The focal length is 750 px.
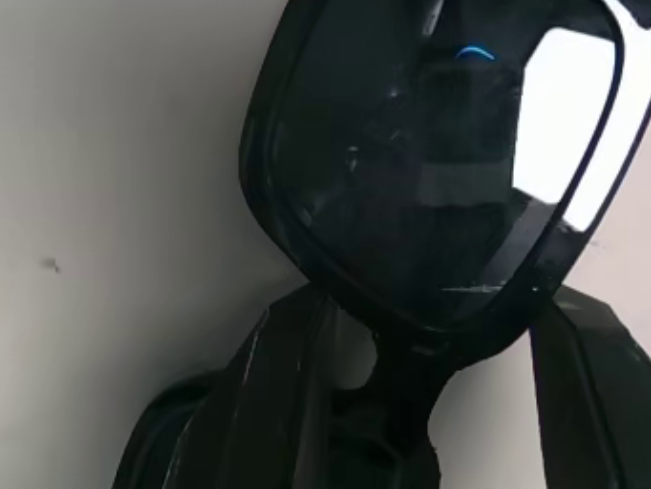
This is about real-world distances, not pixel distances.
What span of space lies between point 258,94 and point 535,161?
3.9 cm

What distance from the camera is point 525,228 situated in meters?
0.10

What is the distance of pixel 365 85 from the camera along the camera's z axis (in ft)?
0.33

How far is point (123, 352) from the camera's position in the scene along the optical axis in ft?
0.40

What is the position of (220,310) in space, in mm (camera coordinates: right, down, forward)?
(-17, 11, 124)

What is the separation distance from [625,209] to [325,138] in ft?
0.22

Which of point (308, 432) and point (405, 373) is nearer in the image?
point (308, 432)

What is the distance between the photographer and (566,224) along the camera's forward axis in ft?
0.34

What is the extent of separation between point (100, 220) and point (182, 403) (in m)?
0.03

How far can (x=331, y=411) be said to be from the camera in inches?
4.75

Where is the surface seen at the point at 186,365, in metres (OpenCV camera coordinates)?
(-0.023, 0.020, 0.126)

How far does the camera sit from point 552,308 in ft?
0.37

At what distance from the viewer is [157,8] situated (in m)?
0.10

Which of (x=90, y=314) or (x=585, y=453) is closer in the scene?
(x=585, y=453)

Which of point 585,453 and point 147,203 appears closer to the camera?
point 585,453

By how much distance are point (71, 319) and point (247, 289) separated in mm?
27

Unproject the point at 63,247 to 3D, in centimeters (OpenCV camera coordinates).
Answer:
(-3.8, 0.0, 11.2)

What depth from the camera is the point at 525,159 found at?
101 millimetres

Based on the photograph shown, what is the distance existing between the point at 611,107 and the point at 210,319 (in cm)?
6.9

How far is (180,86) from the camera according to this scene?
0.11m

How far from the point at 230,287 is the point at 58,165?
3.3 centimetres
